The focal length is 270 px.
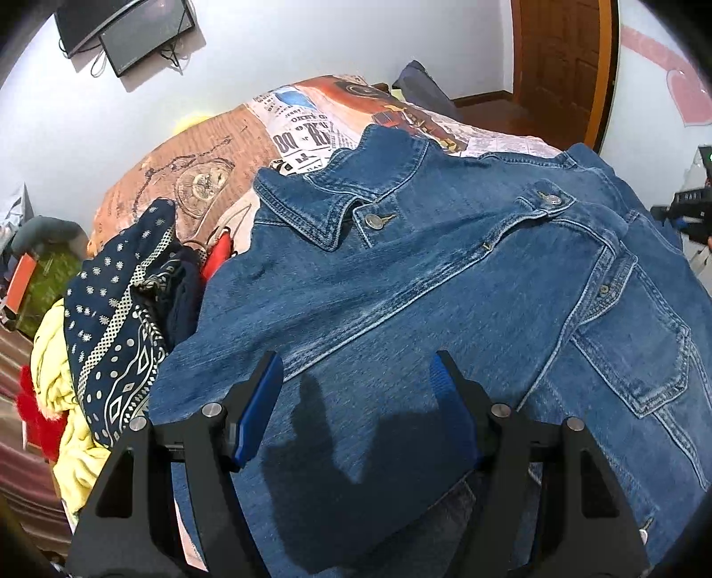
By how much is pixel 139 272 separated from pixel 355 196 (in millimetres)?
243

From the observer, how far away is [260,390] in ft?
0.281

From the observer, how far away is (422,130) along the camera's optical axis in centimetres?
41.3

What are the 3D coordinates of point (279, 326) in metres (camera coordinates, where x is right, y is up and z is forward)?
(-0.045, -0.022, 0.153)

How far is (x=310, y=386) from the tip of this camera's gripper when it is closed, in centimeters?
3.3

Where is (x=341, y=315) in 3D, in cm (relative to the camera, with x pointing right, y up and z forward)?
(-0.9, -1.7, 16.4)

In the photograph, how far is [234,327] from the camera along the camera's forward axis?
152mm

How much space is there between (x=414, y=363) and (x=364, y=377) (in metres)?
0.028

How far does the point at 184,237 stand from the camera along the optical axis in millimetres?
400

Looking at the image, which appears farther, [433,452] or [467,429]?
[433,452]

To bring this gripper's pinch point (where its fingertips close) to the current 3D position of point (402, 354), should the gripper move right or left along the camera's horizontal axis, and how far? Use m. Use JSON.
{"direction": "right", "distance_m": 0.025}

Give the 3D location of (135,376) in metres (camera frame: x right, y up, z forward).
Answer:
(-0.198, -0.080, 0.176)

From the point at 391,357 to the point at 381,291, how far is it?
0.045 metres

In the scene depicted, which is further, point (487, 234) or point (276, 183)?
point (276, 183)

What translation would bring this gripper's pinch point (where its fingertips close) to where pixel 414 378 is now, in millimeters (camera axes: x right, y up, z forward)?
(31, -14, 8)

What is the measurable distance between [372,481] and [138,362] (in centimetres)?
22.6

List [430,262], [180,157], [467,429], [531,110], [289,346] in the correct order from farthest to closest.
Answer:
[531,110]
[180,157]
[430,262]
[289,346]
[467,429]

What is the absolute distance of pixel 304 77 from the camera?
1.036m

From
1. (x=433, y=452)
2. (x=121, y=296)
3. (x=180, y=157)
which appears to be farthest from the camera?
(x=180, y=157)

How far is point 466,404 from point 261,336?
0.377 ft

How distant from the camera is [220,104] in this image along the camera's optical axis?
0.947 meters

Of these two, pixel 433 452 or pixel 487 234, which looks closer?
pixel 433 452

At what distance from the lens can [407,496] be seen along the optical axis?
0.336 ft

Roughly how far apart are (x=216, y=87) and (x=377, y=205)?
4.093 ft

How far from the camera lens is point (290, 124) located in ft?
1.285

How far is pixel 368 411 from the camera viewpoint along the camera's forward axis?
0.131 m

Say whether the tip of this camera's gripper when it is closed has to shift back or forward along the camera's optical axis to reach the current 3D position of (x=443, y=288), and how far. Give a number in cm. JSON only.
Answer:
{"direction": "forward", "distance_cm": 3.9}
